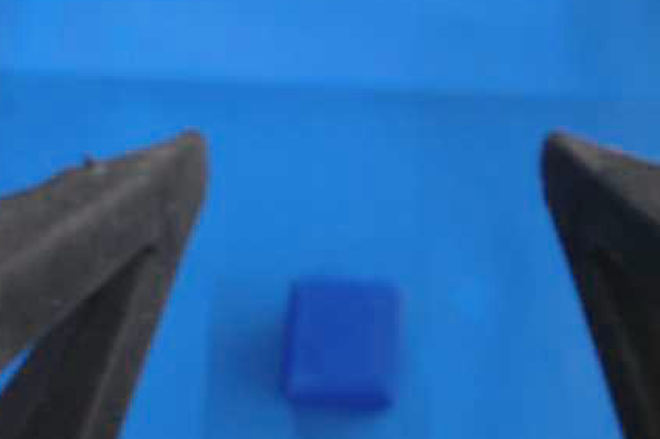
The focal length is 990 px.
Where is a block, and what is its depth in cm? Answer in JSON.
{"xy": [340, 326], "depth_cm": 30.9}
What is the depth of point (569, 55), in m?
0.411
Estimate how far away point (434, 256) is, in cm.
37.1
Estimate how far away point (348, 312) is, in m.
0.311
